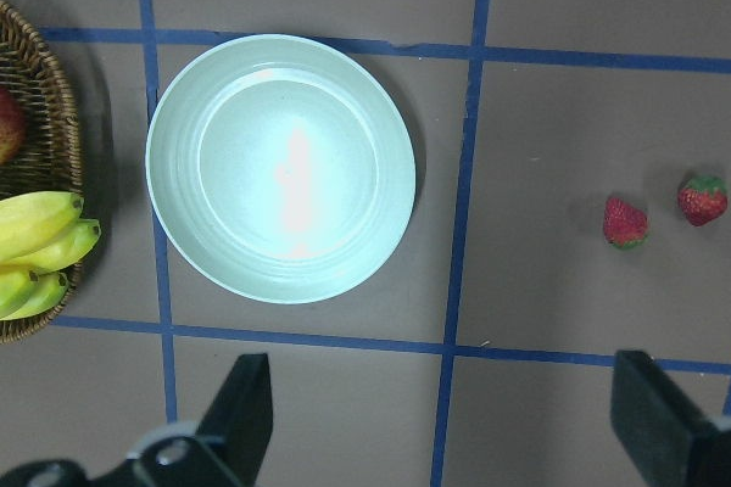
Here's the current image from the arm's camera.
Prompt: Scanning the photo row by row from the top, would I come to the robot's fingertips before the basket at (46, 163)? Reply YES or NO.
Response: NO

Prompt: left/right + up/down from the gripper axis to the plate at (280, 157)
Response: 107 mm to the left, then 33 mm up

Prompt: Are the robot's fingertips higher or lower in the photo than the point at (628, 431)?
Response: higher

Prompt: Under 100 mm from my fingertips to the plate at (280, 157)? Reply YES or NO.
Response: NO

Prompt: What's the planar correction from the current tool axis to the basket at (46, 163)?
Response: 287 mm to the left, then 28 mm up

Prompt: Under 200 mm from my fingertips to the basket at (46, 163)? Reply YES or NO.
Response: NO

